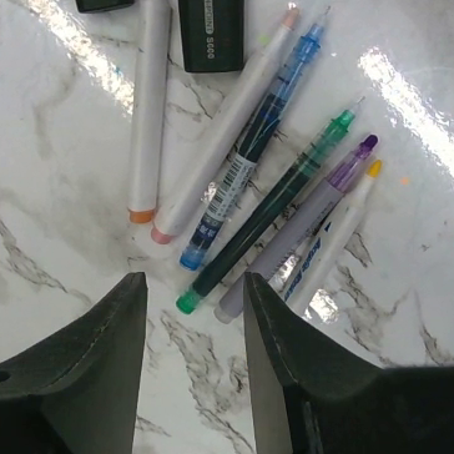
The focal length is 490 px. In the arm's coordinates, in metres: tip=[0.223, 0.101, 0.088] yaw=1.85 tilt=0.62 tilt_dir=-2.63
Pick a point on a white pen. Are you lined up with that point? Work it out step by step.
White pen: pixel (156, 14)
Where the gripper would land, going straight down: (225, 223)
Error right in the image ≈ -0.026 m
Error up in the image ≈ 0.086 m
Image right, in the arm's axes = (cos(yaw), sin(yaw)) = (cos(1.85), sin(1.85)) = (-0.276, 0.961)
Image up, in the arm's axes = (-sin(yaw), cos(yaw)) = (-0.961, -0.276)
Move = error right * image right + error up * image up = -0.026 * (-0.276, 0.961) + 0.086 * (-0.961, -0.276) = (-0.075, -0.049) m
Goal = tip + move = (0.223, 0.101) + (-0.075, -0.049) = (0.148, 0.052) m
Length of the move = sqrt((-0.075)^2 + (-0.049)^2) = 0.090 m
Lined up (within 0.02 m)? 0.090 >= 0.02, so no
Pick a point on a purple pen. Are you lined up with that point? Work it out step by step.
Purple pen: pixel (331, 188)
Where the gripper would land, going straight down: (225, 223)
Error right in the image ≈ 0.044 m
Error up in the image ≈ 0.016 m
Image right, in the arm's axes = (cos(yaw), sin(yaw)) = (cos(1.85), sin(1.85)) = (-0.276, 0.961)
Image up, in the arm's axes = (-sin(yaw), cos(yaw)) = (-0.961, -0.276)
Move = error right * image right + error up * image up = 0.044 * (-0.276, 0.961) + 0.016 * (-0.961, -0.276) = (-0.028, 0.038) m
Goal = tip + move = (0.223, 0.101) + (-0.028, 0.038) = (0.195, 0.139) m
Length of the move = sqrt((-0.028)^2 + 0.038^2) = 0.047 m
Lined up (within 0.02 m)? 0.047 >= 0.02, so no
